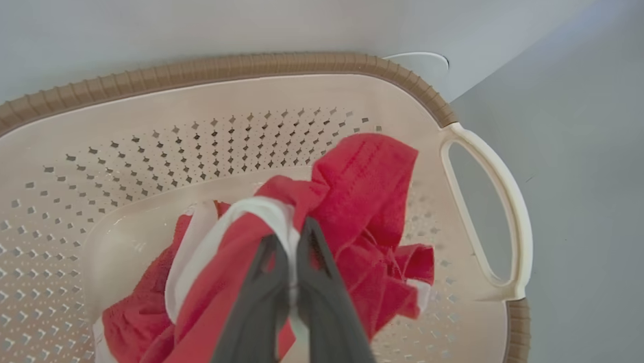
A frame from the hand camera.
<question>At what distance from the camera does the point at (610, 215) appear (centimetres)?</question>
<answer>Around 43.2 cm.</answer>
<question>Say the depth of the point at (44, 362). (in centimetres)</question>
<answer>19.3 cm, roughly.</answer>
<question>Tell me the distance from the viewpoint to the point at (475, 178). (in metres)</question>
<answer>0.389 m or so.</answer>
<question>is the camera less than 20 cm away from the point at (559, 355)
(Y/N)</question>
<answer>N</answer>
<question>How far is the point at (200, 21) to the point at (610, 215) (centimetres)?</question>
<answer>Roughly 52.3 cm in a straight line.</answer>
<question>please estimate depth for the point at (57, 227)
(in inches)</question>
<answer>The depth is 8.3 in.</answer>
